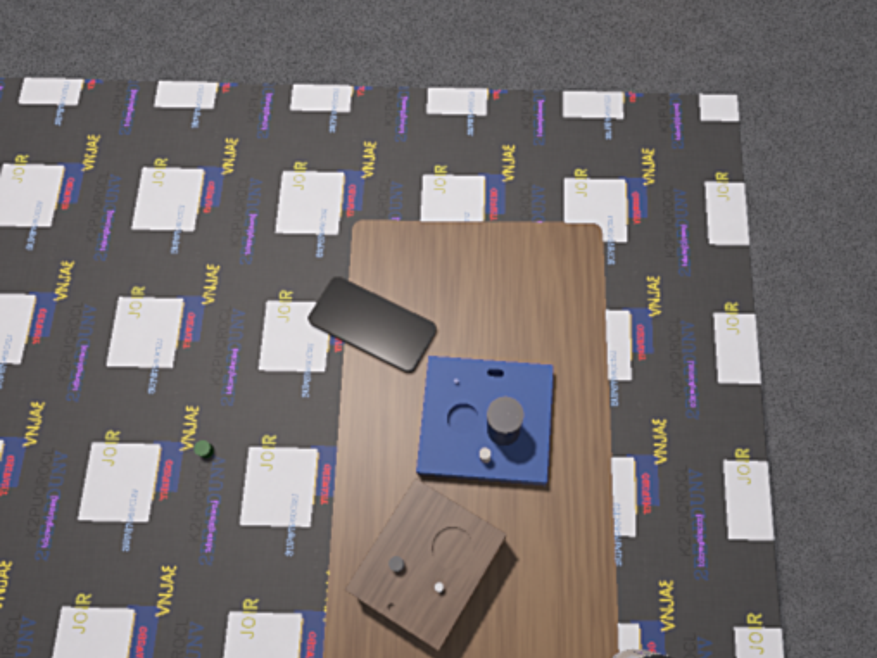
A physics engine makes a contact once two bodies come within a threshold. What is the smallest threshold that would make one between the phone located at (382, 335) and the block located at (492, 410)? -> 1.0 centimetres
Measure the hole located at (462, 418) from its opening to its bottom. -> 1.1 centimetres
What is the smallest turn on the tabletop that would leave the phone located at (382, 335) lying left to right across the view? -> 29 degrees
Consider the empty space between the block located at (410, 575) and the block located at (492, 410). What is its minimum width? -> 1.2 centimetres
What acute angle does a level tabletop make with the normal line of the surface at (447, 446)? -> 90 degrees
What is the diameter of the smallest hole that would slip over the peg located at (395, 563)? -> 1.4 centimetres
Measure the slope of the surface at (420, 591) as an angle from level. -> 0 degrees
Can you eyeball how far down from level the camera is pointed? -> 69 degrees
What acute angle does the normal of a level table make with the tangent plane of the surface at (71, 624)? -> 90 degrees
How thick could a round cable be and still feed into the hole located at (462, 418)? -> 3.5 centimetres
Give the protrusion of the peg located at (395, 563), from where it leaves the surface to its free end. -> 1.5 centimetres
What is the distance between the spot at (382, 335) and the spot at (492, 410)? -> 18.5 centimetres
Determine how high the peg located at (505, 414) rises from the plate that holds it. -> 6.5 centimetres
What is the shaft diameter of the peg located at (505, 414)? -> 3.7 centimetres
